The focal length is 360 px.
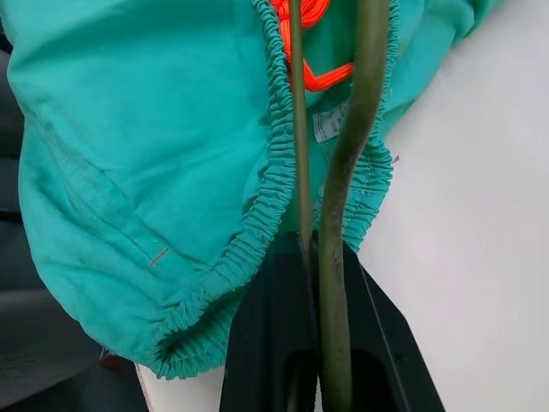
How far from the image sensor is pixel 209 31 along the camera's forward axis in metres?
0.127

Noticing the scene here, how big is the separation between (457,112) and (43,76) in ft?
0.651

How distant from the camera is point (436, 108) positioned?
19.3 centimetres

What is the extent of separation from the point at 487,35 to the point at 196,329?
0.754 feet

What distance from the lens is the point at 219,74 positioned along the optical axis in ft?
0.430

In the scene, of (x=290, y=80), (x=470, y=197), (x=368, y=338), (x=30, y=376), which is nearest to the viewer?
(x=368, y=338)

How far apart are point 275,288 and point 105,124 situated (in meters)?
0.096

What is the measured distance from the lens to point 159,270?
0.347ft

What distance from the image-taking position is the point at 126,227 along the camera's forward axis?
4.42 inches

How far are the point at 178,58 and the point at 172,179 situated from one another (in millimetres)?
44

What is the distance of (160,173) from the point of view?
0.405 ft

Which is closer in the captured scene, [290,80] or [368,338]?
[368,338]

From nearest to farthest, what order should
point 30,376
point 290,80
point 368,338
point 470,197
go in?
point 368,338 < point 290,80 < point 470,197 < point 30,376

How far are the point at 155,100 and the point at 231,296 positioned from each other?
0.263 feet

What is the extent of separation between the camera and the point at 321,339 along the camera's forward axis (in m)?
0.063

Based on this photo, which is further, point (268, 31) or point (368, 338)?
point (268, 31)

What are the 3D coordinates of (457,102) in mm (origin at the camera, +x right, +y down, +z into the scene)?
(101, -57, 198)

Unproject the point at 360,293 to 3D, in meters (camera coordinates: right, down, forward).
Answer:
(0.016, 0.017, 0.068)

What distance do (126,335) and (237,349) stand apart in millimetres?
51

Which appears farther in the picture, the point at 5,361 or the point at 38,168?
the point at 5,361

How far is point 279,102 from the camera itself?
10.2cm

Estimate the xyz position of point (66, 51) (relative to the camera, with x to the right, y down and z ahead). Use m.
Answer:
(-0.080, -0.059, 0.135)

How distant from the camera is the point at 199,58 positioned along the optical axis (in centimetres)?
12.8
